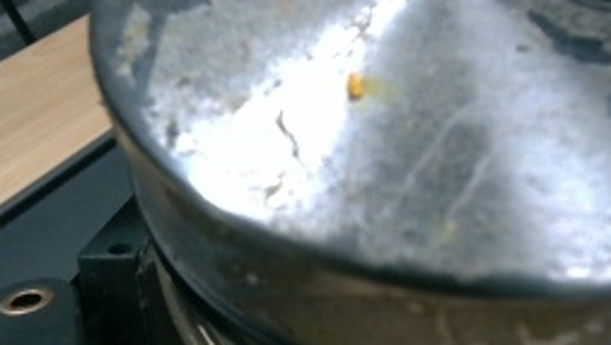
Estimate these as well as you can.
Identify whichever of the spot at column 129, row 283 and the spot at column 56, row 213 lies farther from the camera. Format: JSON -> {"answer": "spot at column 56, row 213"}
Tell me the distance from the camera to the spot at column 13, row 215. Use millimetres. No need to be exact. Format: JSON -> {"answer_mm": 285}
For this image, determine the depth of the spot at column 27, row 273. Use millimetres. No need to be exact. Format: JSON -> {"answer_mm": 261}
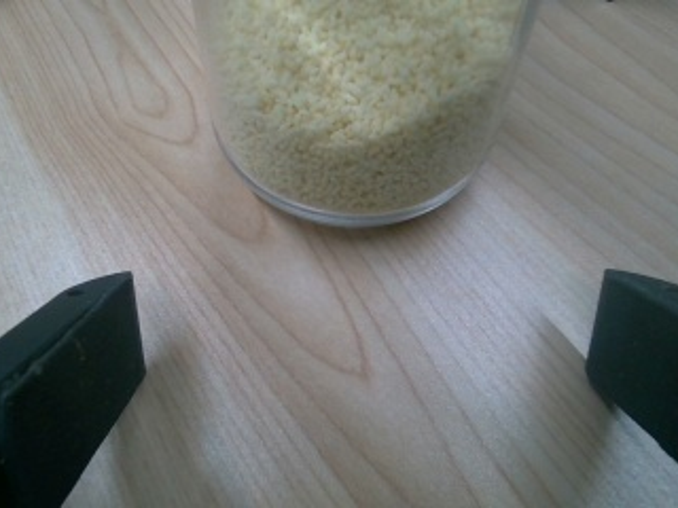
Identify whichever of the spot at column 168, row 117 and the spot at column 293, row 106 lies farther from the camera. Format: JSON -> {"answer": "spot at column 168, row 117"}
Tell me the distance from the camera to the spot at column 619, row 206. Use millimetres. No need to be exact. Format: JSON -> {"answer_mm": 143}
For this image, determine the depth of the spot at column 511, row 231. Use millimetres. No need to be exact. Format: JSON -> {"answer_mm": 137}
